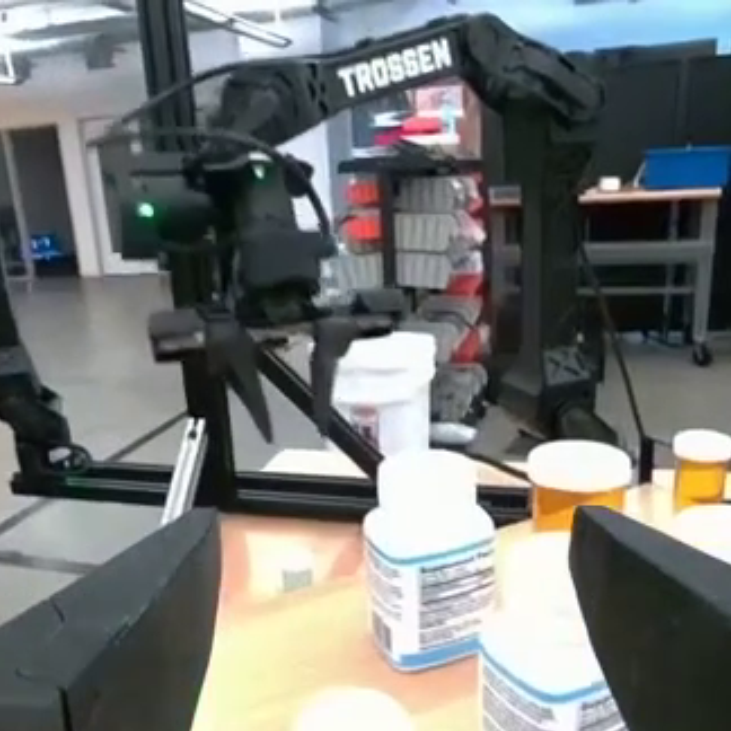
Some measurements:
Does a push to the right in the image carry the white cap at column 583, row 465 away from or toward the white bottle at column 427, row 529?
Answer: Away from
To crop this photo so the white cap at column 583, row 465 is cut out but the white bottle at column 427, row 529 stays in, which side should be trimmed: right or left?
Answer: Right
